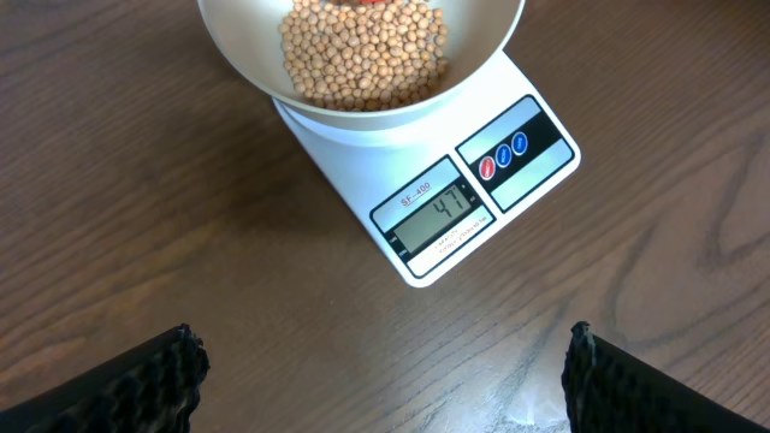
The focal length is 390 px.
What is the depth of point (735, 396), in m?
0.26
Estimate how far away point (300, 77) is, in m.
0.24
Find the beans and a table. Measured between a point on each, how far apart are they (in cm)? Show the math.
Beans: at (362, 54), depth ≈ 24.2 cm
Table: at (146, 242), depth ≈ 26.8 cm
Offset across the image ≈ 19.2 cm
Depth offset = 26.8 - 24.2 = 2.6 cm
Straight-line distance = √(offset across the image² + depth offset²) = √(19.2² + 2.6²) = 19.4 cm
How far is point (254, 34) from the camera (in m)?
0.23
